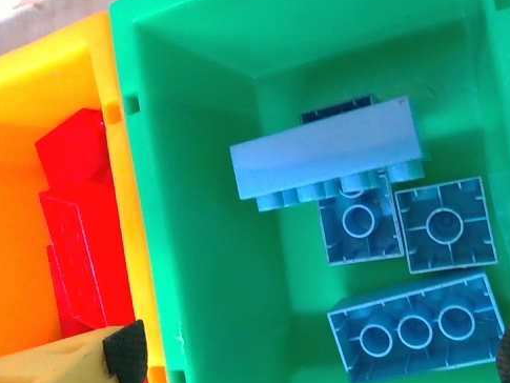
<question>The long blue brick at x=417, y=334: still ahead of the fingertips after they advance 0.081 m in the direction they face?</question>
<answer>No.</answer>
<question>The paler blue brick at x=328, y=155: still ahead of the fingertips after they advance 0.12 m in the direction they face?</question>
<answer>No.</answer>
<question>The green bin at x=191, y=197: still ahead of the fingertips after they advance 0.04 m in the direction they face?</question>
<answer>Yes.</answer>
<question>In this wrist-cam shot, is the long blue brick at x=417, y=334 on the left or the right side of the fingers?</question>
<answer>right</answer>
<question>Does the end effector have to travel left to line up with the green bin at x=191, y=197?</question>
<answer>Yes.</answer>
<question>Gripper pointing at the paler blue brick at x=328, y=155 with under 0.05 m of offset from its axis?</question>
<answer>Yes.</answer>
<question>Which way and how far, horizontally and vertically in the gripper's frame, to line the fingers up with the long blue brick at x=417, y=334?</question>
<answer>Right by 0.038 m, down by 0.045 m.</answer>
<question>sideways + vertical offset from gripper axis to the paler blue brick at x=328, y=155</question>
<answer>Right by 0.003 m, up by 0.026 m.</answer>
